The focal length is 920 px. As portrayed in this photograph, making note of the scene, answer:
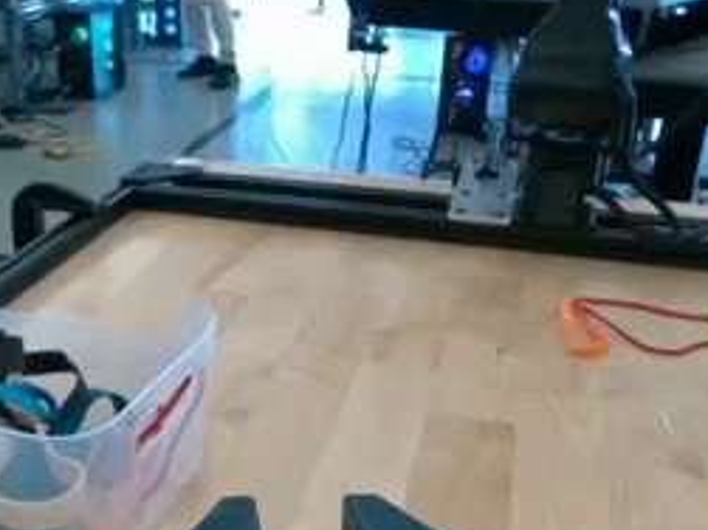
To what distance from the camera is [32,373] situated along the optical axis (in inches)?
17.05

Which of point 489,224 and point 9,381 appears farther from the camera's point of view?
point 489,224

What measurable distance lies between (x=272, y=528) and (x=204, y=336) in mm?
93

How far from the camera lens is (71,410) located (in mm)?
399

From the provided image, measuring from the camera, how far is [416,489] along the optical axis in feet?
1.46

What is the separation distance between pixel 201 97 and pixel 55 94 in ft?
2.60

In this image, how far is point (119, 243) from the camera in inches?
29.06

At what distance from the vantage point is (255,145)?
12.471 feet

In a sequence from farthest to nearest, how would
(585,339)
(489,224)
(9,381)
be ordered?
1. (489,224)
2. (585,339)
3. (9,381)

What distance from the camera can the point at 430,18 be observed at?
1349 mm

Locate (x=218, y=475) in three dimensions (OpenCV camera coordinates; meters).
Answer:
(-0.068, 0.105, 0.444)

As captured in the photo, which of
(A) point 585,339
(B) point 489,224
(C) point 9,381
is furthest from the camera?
(B) point 489,224

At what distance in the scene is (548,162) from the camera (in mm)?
773

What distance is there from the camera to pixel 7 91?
4682 millimetres

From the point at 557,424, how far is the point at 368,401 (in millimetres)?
103

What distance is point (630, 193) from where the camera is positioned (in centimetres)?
85.7

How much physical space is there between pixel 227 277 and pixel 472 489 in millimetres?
298

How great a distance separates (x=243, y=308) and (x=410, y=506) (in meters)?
0.24

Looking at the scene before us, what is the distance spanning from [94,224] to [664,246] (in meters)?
0.45

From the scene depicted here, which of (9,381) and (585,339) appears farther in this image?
(585,339)

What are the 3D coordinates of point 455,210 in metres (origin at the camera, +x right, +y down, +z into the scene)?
(0.080, -0.044, 0.791)

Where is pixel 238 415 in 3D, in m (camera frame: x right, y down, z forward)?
(-0.065, 0.084, 0.499)
